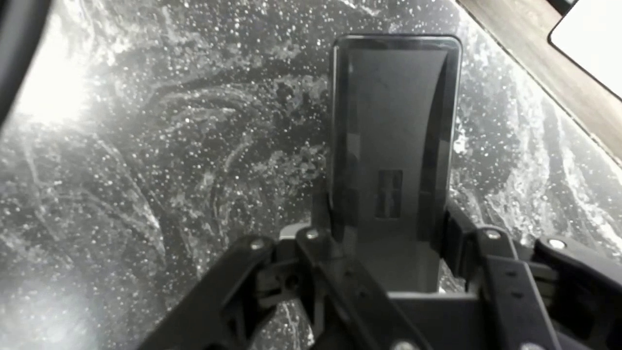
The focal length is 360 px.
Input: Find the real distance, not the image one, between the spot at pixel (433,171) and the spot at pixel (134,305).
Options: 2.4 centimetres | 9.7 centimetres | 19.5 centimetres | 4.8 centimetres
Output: 19.5 centimetres
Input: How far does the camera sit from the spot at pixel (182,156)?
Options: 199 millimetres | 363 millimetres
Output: 199 millimetres
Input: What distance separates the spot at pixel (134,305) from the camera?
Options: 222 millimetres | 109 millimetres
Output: 222 millimetres
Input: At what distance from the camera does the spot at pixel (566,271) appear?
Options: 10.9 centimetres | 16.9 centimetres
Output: 10.9 centimetres
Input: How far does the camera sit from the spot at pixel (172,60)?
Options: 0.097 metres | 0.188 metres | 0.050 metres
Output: 0.188 metres
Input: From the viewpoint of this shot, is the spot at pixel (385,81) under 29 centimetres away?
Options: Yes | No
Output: Yes
